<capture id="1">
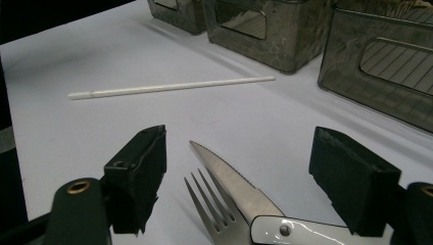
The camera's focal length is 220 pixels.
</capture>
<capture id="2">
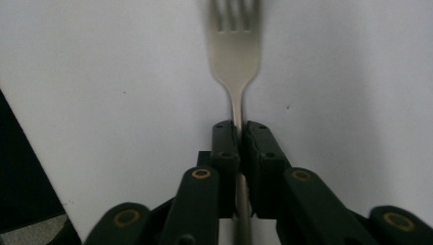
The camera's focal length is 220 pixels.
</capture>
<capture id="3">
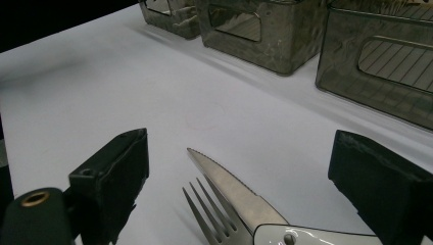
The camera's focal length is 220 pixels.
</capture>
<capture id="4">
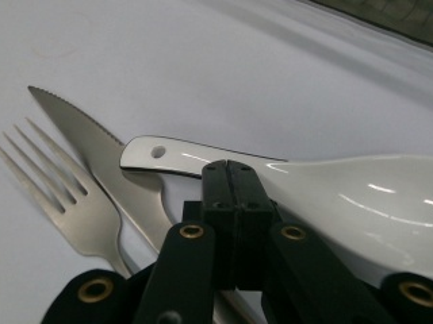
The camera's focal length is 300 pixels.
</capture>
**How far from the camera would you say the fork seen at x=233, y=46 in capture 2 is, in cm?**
The depth is 8.4 centimeters.

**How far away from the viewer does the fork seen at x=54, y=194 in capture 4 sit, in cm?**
About 12.6 centimeters from the camera.

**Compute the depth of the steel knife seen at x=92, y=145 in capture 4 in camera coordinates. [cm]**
It's about 13.5 centimeters away.

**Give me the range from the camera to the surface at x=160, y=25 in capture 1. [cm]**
The depth is 40.3 centimeters.

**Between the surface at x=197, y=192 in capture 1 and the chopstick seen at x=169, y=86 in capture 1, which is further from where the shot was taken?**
The chopstick seen at x=169, y=86 in capture 1 is more distant.

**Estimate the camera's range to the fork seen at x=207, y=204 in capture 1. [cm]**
Estimated at 15.2 centimeters.

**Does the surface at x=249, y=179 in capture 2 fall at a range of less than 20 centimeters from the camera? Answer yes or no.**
Yes.

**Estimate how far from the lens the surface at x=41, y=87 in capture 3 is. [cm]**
31.9 centimeters, roughly.

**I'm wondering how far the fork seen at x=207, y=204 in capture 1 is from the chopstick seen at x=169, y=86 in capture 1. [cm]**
Roughly 15.6 centimeters.

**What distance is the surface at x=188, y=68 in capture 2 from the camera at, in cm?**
The depth is 10.1 centimeters.

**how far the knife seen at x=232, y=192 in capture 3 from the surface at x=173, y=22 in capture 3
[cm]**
approx 30.0 centimeters

